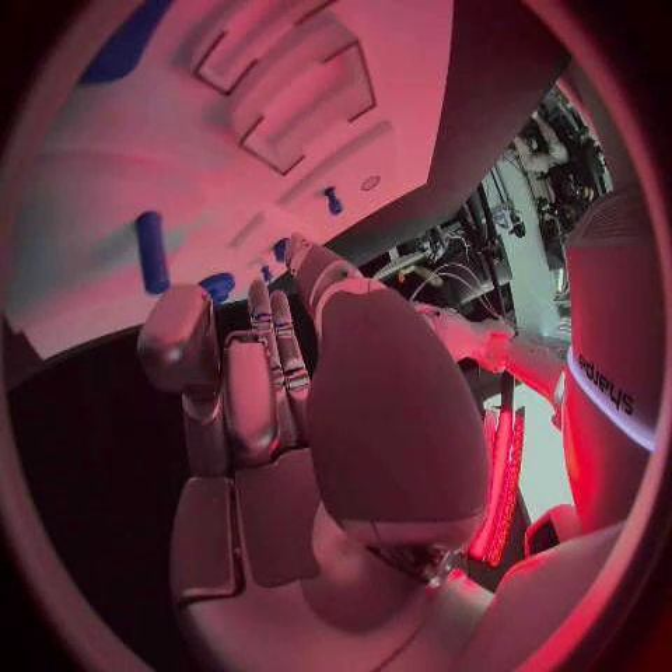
<question>Please determine whether pixel <426, 213> is closer to the camera than pixel <384, 170>.
[1] No
[2] Yes</question>
<answer>1</answer>
<question>Need depth of pixel <426, 170> from the camera.
[1] 365 mm
[2] 198 mm
[3] 58 mm
[4] 107 mm</question>
<answer>2</answer>
<question>Could you estimate how much farther pixel <395, 156> is from the camera than pixel <210, 167>?
[1] 137 mm
[2] 68 mm
[3] 274 mm</question>
<answer>2</answer>
<question>What distance separates pixel <422, 206> from the camera?
[1] 334 mm
[2] 1225 mm
[3] 794 mm
[4] 515 mm</question>
<answer>1</answer>
<question>What's the length of the vector from pixel <210, 167> to pixel <352, 234>?
[1] 722 mm
[2] 449 mm
[3] 174 mm
[4] 280 mm</question>
<answer>4</answer>
<question>Please report the distance between the lens and pixel <352, 234>.
[1] 330 mm
[2] 169 mm</question>
<answer>1</answer>
